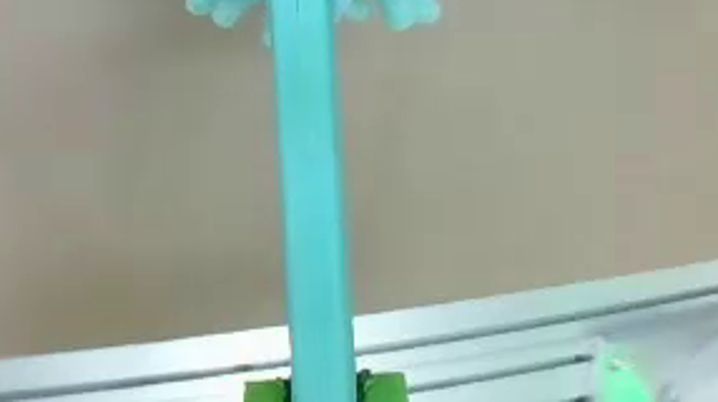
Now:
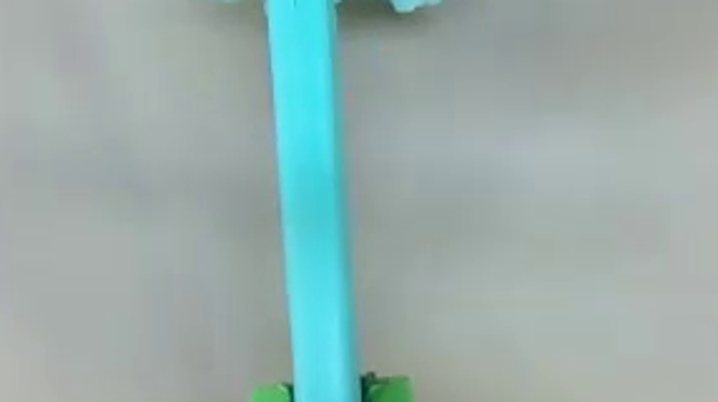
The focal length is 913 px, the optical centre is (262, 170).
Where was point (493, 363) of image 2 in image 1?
out of view
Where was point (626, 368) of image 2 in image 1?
out of view
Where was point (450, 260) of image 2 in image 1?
out of view
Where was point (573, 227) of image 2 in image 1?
out of view
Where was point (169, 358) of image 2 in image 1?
out of view
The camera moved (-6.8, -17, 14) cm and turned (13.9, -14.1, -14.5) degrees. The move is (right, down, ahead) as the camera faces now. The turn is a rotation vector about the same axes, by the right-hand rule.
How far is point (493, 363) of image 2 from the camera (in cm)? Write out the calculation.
In image 1: out of view, so can't triangulate
Depth by eye ≈ 21.9 cm
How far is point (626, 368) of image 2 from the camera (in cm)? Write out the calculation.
In image 1: out of view, so can't triangulate
Depth by eye ≈ 21.6 cm
